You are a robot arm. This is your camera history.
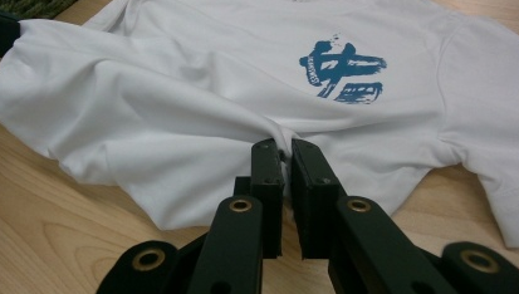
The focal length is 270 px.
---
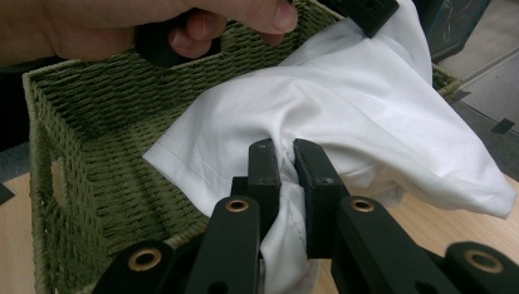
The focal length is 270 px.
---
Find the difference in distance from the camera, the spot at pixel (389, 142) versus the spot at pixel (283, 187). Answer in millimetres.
39 mm
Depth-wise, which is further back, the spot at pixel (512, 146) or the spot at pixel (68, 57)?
the spot at pixel (512, 146)
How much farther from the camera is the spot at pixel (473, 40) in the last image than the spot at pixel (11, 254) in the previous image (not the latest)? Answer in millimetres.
1741 mm
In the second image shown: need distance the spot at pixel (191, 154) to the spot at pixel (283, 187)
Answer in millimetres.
62 mm
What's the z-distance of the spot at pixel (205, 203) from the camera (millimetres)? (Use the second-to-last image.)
119 mm
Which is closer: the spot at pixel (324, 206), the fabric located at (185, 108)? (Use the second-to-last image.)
the spot at pixel (324, 206)
